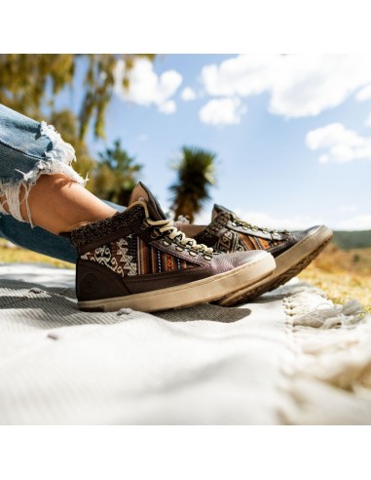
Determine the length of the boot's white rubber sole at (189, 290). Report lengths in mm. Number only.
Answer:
272
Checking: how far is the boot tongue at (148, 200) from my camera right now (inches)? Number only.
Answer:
30.6
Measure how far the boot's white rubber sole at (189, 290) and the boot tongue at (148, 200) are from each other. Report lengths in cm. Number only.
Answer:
13.9
